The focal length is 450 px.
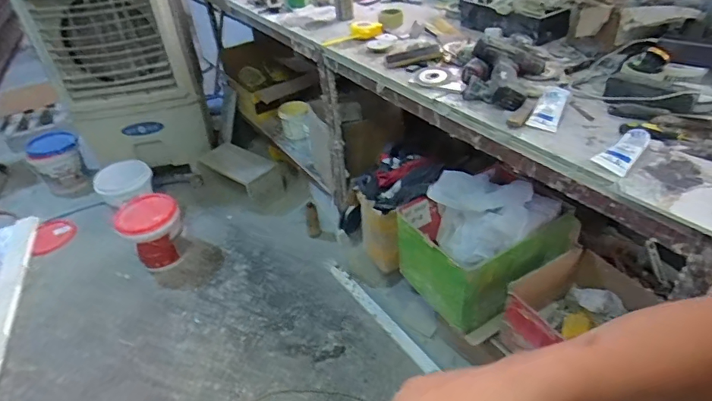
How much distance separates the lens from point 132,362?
1.78 m

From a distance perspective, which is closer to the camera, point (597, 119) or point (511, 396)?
point (511, 396)

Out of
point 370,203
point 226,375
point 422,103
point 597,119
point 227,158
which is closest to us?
point 597,119

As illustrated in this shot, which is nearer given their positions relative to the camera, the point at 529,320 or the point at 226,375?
the point at 529,320

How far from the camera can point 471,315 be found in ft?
4.22

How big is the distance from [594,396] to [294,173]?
2.47 meters

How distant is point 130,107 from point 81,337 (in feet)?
4.13

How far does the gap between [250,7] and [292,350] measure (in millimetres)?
1489

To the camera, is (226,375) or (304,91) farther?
(304,91)

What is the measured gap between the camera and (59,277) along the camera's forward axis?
215.1 cm

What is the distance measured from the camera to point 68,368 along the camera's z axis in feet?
5.79

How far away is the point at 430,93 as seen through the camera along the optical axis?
115.3 cm

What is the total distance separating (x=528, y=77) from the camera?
3.797 ft

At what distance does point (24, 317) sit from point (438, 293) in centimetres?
180.8

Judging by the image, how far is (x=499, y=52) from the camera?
1.12 m

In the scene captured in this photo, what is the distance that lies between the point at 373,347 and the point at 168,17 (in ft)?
5.99

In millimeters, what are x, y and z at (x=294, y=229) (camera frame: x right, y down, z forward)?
(-323, 153, 2346)

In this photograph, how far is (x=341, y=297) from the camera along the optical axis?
6.439 feet

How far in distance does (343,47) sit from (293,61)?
1.41 meters

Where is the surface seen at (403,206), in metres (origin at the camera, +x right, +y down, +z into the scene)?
(0.151, 0.021, 1.430)

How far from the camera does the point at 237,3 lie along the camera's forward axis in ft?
6.85

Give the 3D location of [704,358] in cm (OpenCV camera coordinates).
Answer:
(25.7, 11.7, 33.1)

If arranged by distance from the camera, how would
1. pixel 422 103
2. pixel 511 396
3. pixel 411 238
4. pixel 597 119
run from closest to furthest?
pixel 511 396 → pixel 597 119 → pixel 422 103 → pixel 411 238
